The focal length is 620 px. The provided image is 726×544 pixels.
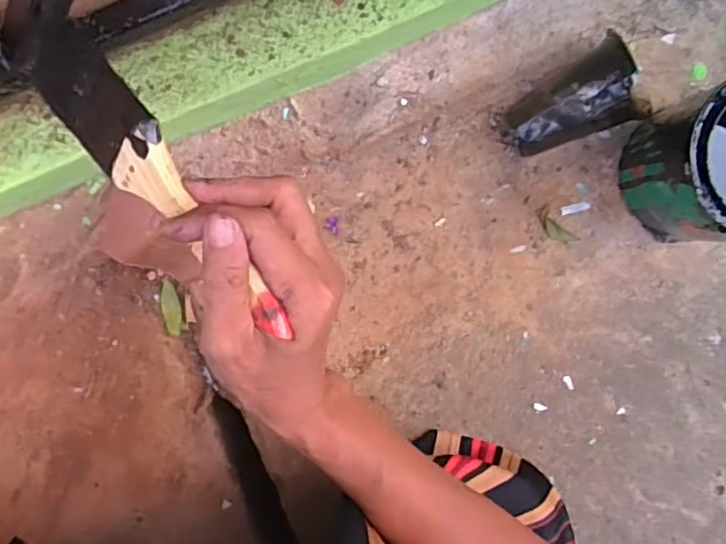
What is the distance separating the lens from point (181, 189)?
0.290 m

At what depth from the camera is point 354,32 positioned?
415 millimetres

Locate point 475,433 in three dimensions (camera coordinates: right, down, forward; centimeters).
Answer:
(8.9, 12.7, 48.6)

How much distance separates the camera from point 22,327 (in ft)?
1.716

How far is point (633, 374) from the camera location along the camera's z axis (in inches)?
18.58

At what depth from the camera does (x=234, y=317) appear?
0.273 meters

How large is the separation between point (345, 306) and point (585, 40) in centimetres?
27.1

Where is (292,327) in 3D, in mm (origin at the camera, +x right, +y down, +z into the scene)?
(-31, 24, 277)

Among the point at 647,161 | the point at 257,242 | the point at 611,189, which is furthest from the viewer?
the point at 611,189

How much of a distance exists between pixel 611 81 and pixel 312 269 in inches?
10.27

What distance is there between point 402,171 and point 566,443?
0.249 meters

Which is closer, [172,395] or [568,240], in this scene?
[568,240]

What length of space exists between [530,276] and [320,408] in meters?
0.225

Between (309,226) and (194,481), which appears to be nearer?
(309,226)

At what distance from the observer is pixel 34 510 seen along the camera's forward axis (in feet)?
1.732

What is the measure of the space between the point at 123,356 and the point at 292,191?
0.302 metres

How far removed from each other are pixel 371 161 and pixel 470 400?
0.663 ft

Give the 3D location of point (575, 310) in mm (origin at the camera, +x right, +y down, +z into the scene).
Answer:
(164, 30, 469)

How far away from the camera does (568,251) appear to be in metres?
0.469

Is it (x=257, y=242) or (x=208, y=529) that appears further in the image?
(x=208, y=529)

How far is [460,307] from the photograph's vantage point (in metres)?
0.481

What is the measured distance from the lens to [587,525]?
478 millimetres

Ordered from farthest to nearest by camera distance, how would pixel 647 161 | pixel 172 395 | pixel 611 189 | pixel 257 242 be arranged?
pixel 172 395, pixel 611 189, pixel 647 161, pixel 257 242
